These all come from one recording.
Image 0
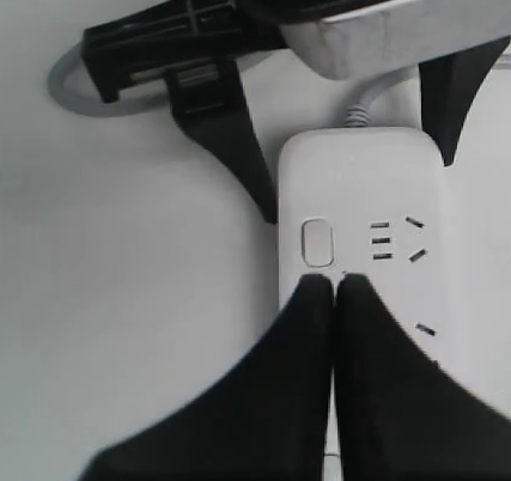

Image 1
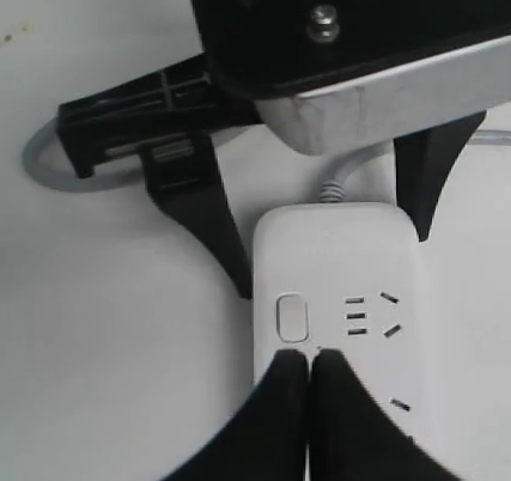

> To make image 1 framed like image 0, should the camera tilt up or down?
down
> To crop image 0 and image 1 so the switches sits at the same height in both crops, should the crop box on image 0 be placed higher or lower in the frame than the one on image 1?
higher
